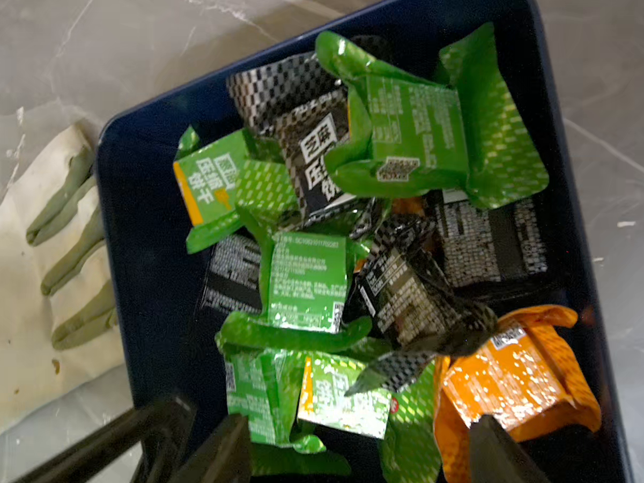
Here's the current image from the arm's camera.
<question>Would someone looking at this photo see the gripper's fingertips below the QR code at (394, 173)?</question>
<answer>Yes.</answer>
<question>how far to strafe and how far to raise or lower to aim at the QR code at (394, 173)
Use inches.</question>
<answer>1 inch right, 2 inches up.</answer>
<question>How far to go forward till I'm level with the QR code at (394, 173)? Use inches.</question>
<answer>Roughly 2 inches.</answer>
